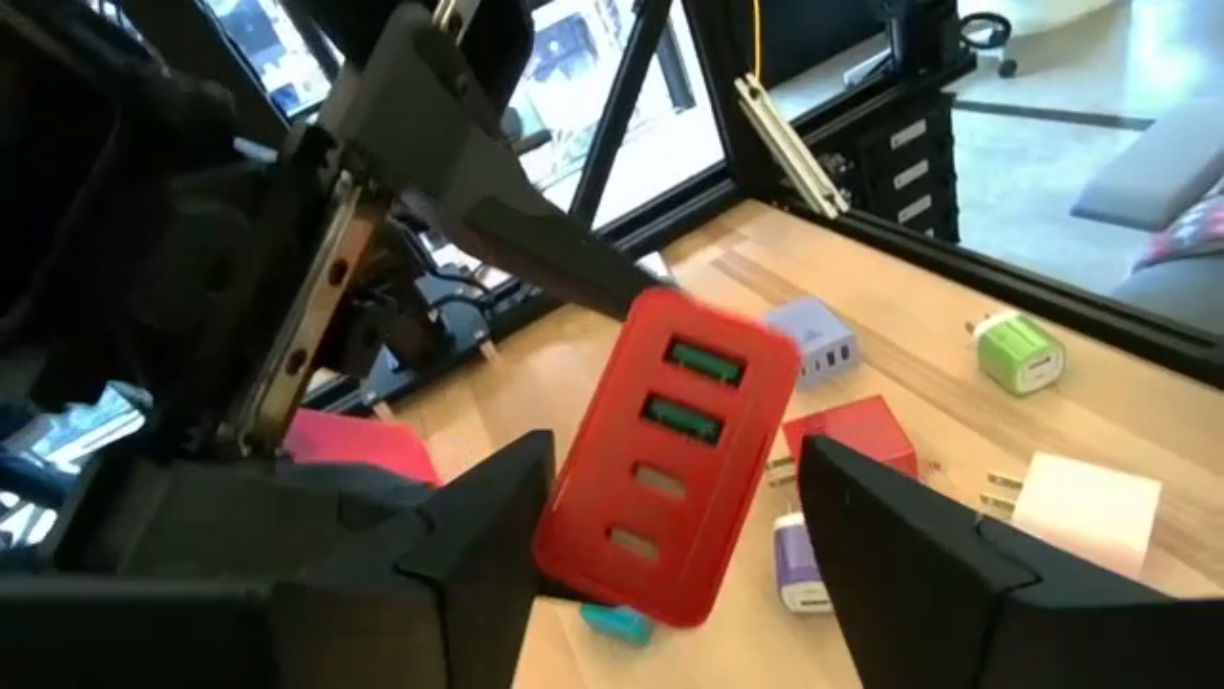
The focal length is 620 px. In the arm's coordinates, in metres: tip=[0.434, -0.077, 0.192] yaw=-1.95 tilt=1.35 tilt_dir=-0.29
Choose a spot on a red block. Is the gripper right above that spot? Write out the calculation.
Red block: pixel (668, 450)
Where the gripper would land: (674, 458)
Gap right in the image ~ 0.003 m
Gap up in the image ~ -0.013 m
Image right, in the arm's axes = (cos(yaw), sin(yaw)) = (cos(-1.95), sin(-1.95)) = (-0.370, -0.929)
Image up, in the arm's axes = (-sin(yaw), cos(yaw)) = (0.929, -0.370)
Move = gap right * image right + gap up * image up = 0.003 * (-0.370, -0.929) + (-0.013) * (0.929, -0.370) = (-0.013, 0.002) m
New position = tip + move = (0.434, -0.077) + (-0.013, 0.002) = (0.421, -0.075) m
Length of the move = sqrt((-0.013)**2 + 0.002**2) = 0.013 m
Lined up (within 0.02 m)? 0.013 < 0.02, so yes
